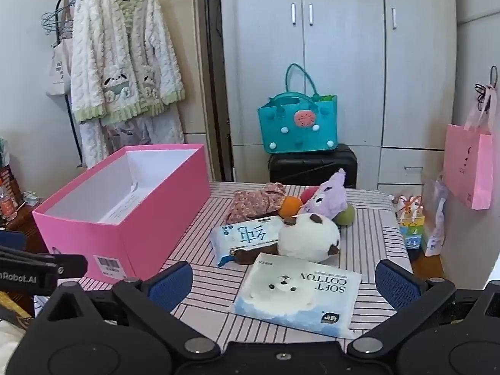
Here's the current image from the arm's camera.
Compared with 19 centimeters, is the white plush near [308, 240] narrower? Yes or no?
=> Yes
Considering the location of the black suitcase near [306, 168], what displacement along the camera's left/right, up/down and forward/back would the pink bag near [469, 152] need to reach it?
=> 58.5 centimeters to the left, 4.6 centimeters down and 24.7 centimeters forward
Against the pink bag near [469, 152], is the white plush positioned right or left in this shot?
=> Left
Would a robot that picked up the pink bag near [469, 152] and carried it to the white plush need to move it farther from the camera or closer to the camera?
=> Closer
